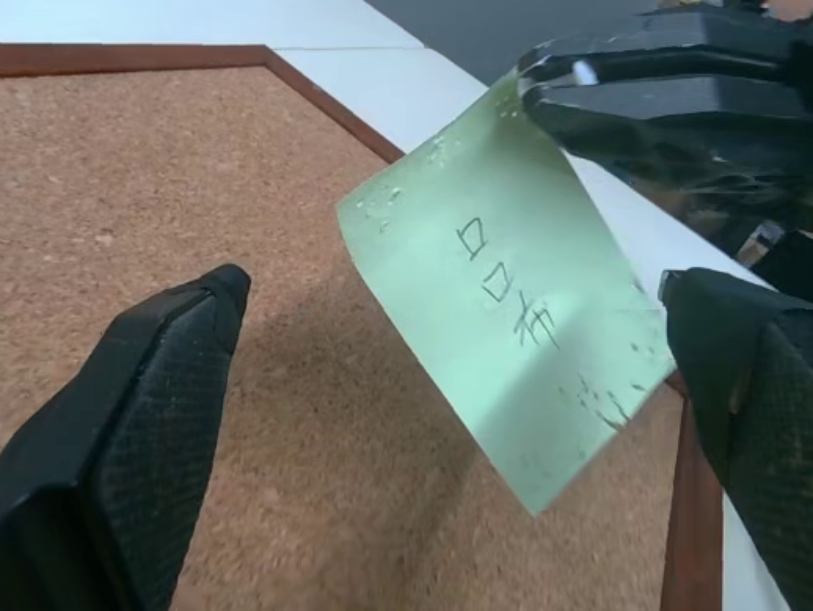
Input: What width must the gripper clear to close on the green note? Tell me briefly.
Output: Close to 1.8 inches.
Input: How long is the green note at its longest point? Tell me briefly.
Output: 2.7 inches.
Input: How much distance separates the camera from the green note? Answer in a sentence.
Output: The depth is 4.8 inches.
